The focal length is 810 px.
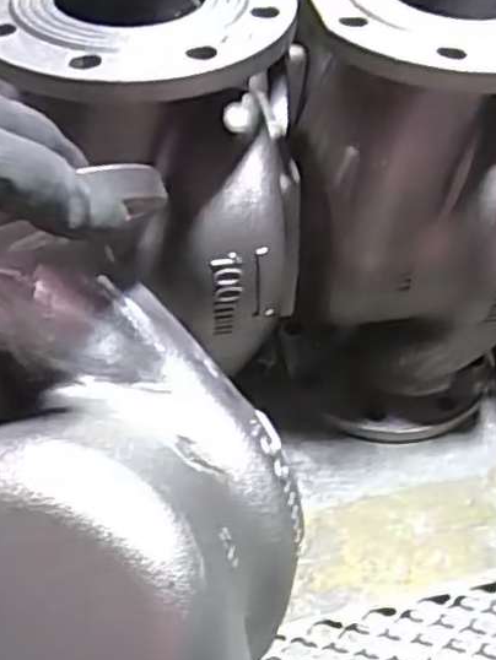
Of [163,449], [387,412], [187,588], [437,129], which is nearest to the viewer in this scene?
[187,588]

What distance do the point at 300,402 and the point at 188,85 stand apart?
0.36m

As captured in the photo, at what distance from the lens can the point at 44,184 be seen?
0.30 m

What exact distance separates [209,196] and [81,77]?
5.04 inches

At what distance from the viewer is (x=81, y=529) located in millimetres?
324

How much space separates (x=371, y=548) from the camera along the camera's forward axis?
26.00 inches

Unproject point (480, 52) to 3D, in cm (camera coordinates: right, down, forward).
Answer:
(14.2, -17.0, 49.8)

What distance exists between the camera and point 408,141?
583 mm

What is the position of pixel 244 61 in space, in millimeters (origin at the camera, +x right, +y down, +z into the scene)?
(-2, -159, 486)

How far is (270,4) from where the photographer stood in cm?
53.5

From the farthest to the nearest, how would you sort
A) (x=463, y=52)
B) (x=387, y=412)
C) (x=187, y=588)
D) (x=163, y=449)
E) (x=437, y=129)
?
1. (x=387, y=412)
2. (x=437, y=129)
3. (x=463, y=52)
4. (x=163, y=449)
5. (x=187, y=588)

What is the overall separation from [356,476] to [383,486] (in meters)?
0.03

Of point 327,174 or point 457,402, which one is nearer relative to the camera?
point 327,174

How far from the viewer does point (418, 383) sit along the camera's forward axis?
0.73m

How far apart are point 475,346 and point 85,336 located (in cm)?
39.1

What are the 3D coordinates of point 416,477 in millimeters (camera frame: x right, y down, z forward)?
(149, 131, 710)

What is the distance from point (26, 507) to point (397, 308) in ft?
1.28

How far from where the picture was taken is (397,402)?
0.74 m

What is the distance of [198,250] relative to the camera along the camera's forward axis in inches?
22.56

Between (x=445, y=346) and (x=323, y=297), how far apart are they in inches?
4.65

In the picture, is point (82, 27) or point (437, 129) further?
point (437, 129)

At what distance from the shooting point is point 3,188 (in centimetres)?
28.9

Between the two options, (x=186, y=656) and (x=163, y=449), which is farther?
(x=163, y=449)
